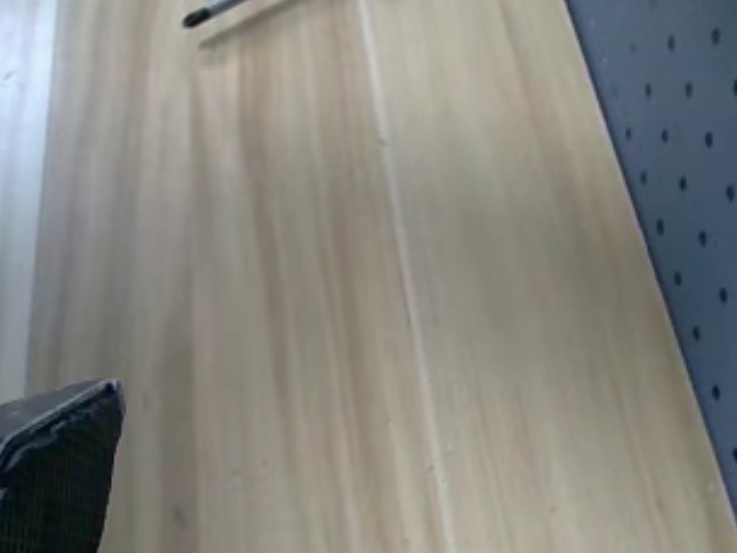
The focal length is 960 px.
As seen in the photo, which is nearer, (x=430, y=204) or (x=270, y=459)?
(x=270, y=459)

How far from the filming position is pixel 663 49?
0.380m

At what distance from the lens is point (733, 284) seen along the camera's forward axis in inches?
12.68

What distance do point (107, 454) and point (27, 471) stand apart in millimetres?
22

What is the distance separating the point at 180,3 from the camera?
0.433 metres

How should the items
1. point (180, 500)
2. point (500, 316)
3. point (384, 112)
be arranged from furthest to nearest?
point (384, 112) > point (500, 316) > point (180, 500)

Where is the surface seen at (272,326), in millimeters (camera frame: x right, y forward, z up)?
(-34, 341, -18)

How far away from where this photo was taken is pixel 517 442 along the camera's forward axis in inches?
12.74

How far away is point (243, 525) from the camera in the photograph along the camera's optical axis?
29.7 centimetres

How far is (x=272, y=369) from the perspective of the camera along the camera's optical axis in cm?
33.1

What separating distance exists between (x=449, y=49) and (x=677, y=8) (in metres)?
0.101

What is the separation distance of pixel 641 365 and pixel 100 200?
0.211 m

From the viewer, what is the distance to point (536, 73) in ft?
1.404

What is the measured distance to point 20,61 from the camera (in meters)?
0.404

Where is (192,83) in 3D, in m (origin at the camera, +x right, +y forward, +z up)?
(-0.073, 0.405, 0.080)

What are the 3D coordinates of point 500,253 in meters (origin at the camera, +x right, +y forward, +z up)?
(0.051, 0.370, 0.009)

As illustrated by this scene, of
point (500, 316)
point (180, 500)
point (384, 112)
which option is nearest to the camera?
point (180, 500)

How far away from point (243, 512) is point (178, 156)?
15.2 centimetres

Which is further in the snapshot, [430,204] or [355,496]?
[430,204]

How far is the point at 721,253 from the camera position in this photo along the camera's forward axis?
0.329 metres

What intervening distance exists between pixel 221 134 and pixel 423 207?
0.285 ft

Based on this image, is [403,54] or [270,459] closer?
[270,459]

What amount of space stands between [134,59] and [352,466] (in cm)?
20.5
